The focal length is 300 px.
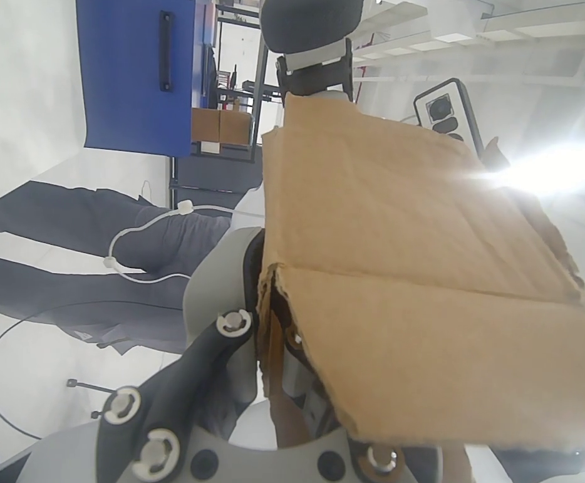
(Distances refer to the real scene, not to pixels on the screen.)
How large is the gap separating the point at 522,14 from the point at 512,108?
148.2cm

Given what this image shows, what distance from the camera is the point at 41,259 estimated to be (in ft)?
4.699

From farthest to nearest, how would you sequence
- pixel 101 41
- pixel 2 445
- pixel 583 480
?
pixel 583 480
pixel 2 445
pixel 101 41

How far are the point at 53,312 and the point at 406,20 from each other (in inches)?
334.40

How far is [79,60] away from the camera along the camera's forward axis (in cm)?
54.4

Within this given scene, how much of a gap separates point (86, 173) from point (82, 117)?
5.671 feet

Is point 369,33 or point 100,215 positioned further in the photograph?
point 369,33

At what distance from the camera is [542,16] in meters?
4.629

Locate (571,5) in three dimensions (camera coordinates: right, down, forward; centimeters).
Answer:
(400.5, -337.7, 421.8)

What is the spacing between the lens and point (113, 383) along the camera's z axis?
2.533 m

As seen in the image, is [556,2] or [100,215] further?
[556,2]

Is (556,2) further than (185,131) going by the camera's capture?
Yes

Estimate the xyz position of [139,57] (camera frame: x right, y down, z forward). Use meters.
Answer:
(-0.302, -0.364, 0.578)

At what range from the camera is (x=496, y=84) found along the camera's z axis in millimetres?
5633

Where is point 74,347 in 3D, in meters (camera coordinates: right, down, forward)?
(-1.515, 0.735, 1.911)

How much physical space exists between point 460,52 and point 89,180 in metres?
7.385

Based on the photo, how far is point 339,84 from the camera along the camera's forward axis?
0.213m

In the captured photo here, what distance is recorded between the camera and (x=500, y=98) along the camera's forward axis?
215.99 inches

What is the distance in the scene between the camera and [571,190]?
4.183m

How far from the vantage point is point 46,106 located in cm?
41.7

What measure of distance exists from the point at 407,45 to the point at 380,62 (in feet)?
3.165

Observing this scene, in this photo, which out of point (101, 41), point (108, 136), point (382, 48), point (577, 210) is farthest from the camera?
point (382, 48)

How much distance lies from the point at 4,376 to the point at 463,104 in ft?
6.274
